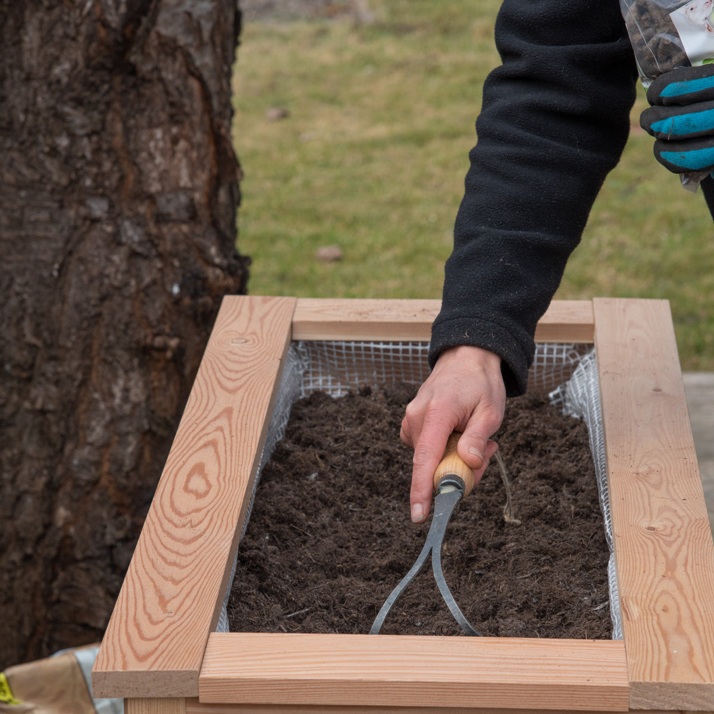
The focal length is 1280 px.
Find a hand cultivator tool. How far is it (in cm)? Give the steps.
Pixel: (443, 508)
Edge pixels: (376, 634), (459, 432)
Apparent span = sqrt((459 - 376)^2 + (634 - 432)^2) = 218 px
Physical span ≈ 20.0 cm
Depth = focal length * physical span / apparent span = 1280 * 20.0 / 218 = 117.4 cm
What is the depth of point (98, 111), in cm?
172.6
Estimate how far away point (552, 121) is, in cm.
134.1
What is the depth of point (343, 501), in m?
1.435
